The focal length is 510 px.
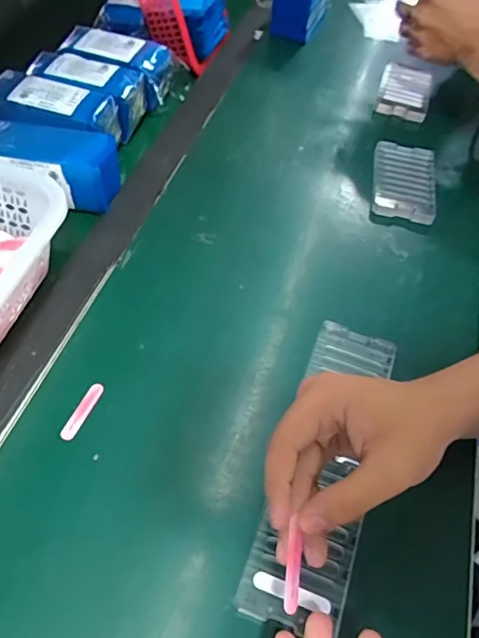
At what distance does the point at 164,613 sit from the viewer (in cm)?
31.6

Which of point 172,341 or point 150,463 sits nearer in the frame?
point 150,463

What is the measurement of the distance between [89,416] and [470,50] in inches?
23.89

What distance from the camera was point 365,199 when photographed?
58.2cm

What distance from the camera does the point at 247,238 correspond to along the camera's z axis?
539 mm

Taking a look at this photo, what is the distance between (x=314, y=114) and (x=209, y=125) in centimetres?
15.0

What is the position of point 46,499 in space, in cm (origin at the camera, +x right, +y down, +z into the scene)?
(-13.6, 12.8, 35.2)

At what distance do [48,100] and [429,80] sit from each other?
0.53 meters

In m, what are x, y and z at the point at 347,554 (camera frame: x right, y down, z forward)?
(0.073, 0.159, 0.337)

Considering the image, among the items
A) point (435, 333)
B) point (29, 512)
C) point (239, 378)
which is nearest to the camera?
point (29, 512)

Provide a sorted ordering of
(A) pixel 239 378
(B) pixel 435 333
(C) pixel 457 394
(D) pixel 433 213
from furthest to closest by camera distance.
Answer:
1. (D) pixel 433 213
2. (B) pixel 435 333
3. (A) pixel 239 378
4. (C) pixel 457 394

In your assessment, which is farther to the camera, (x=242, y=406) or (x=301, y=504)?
(x=242, y=406)

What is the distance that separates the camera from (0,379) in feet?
1.33

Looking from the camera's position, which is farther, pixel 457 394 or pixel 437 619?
pixel 437 619

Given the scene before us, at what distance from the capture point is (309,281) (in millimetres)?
507

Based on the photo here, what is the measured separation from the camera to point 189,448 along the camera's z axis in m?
0.38

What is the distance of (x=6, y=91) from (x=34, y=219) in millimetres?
181

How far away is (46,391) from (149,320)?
10.5 centimetres

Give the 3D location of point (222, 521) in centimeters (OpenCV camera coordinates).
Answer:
(-1.2, 14.4, 35.4)

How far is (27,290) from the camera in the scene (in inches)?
17.31

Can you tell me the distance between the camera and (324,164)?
0.63m

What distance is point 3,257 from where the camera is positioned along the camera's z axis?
45.8cm

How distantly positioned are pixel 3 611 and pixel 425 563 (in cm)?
29.2
